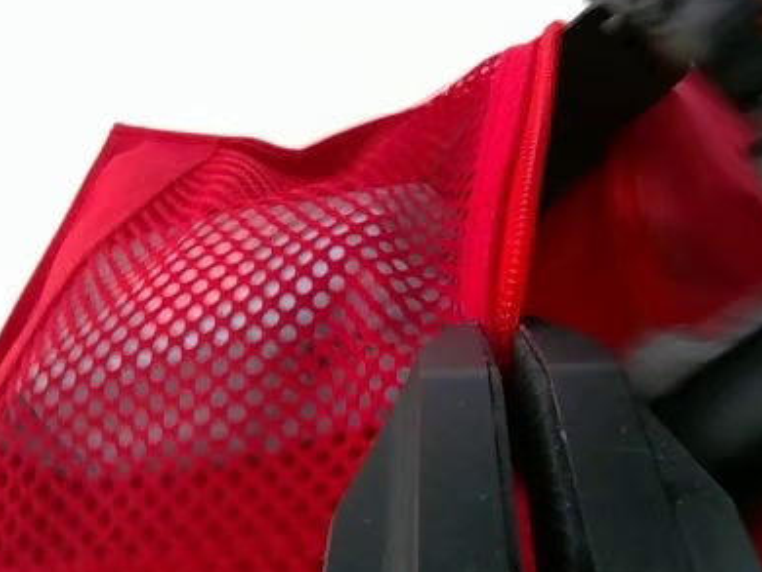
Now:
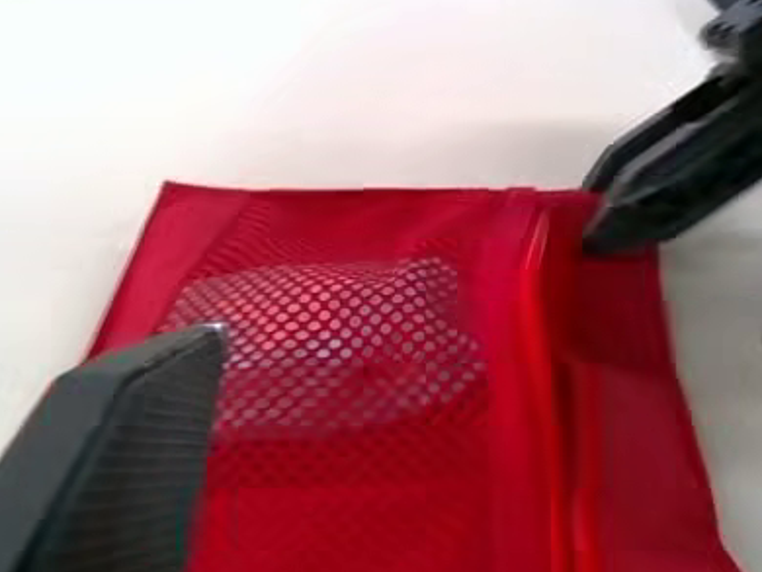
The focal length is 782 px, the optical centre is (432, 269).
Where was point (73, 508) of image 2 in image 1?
on the gripper
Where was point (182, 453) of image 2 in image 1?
on the gripper
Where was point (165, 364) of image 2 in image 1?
on the gripper
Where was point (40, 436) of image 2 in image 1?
on the gripper
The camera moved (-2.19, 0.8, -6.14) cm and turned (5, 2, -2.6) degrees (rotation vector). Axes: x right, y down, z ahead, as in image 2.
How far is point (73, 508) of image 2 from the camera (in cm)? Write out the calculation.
Match in image 1: it moves with the camera, so can't triangulate
Depth ≈ 6.1 cm
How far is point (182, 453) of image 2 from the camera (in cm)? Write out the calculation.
Match in image 1: it moves with the camera, so can't triangulate
Depth ≈ 8.3 cm
